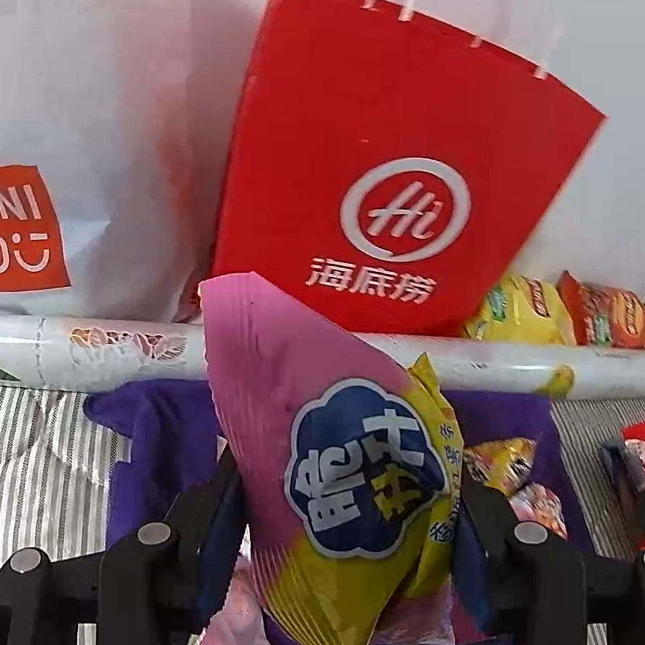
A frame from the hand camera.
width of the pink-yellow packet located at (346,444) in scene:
0.05 meters
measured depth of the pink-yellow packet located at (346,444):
0.09 meters
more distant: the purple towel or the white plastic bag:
the purple towel
